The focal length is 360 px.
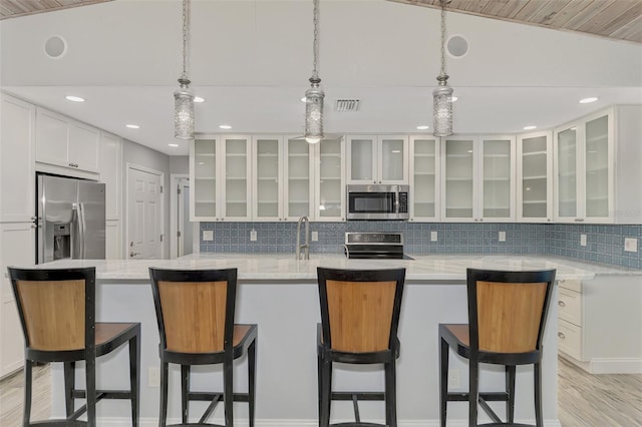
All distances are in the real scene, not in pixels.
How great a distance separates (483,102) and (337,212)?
6.36 feet

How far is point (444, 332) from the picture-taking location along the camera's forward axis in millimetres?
1929

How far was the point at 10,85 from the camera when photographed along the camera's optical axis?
103 inches

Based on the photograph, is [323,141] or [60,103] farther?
[323,141]

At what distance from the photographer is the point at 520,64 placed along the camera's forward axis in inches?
102

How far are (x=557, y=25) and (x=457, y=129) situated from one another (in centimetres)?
149

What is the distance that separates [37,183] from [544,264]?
393 cm

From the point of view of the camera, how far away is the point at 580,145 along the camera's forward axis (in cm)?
350

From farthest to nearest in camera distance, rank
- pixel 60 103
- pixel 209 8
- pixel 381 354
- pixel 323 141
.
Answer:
pixel 323 141 > pixel 60 103 > pixel 209 8 > pixel 381 354

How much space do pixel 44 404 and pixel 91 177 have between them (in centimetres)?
226

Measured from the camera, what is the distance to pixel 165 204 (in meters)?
5.66

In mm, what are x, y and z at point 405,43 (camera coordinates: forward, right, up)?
(2584, 610, 1223)

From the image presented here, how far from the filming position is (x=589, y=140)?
3.41 m

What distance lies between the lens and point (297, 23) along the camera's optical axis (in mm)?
2561

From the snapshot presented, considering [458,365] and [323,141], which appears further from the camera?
[323,141]

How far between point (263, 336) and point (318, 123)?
129cm

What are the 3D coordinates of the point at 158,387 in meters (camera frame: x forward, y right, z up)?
(2.17, -0.98, -1.05)

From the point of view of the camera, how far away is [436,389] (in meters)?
2.16

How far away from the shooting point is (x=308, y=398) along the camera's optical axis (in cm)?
216

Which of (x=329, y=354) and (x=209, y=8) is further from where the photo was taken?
(x=209, y=8)

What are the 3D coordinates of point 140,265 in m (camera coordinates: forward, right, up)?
(2.15, -1.08, -0.31)

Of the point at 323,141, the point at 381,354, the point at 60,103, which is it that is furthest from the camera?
the point at 323,141

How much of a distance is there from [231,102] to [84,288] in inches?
74.5
